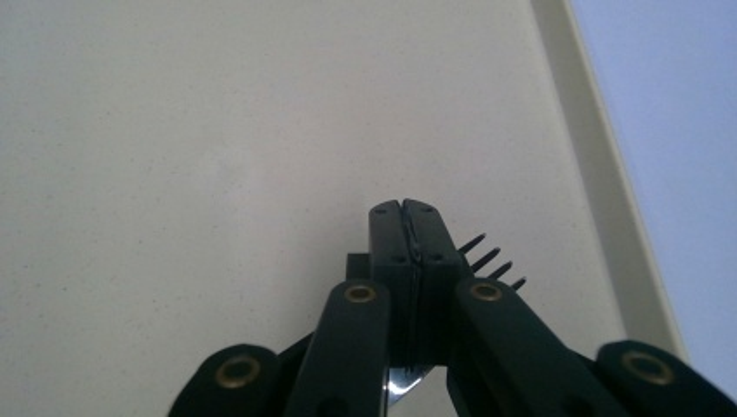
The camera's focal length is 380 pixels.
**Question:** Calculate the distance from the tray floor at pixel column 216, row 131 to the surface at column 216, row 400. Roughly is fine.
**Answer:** 11 cm.

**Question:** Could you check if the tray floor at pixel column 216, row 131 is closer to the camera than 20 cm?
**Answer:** Yes.

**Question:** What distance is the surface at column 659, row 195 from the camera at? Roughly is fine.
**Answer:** 15 cm.

